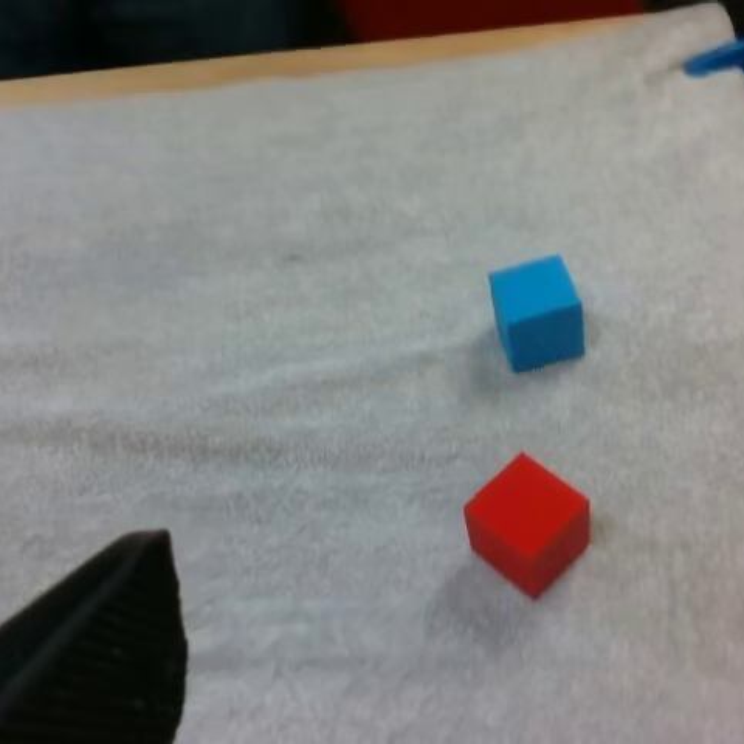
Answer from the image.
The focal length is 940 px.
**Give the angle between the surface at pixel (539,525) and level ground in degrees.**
3 deg

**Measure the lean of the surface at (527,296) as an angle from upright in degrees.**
87 deg

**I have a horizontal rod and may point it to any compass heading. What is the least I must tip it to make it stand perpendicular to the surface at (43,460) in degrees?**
90 deg

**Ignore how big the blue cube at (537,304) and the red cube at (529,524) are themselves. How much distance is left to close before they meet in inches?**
3.0in

